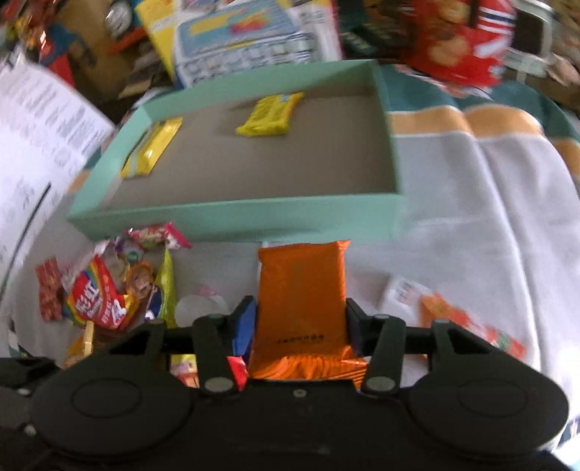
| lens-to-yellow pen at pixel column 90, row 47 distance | Can't see any yellow pen |
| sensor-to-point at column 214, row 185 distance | 30.1 cm |
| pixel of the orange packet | column 301, row 289 |
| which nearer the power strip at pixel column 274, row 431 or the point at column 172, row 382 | No power strip in this image |
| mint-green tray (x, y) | column 228, row 212 |
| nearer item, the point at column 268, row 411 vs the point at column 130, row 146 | The point at column 268, row 411 |
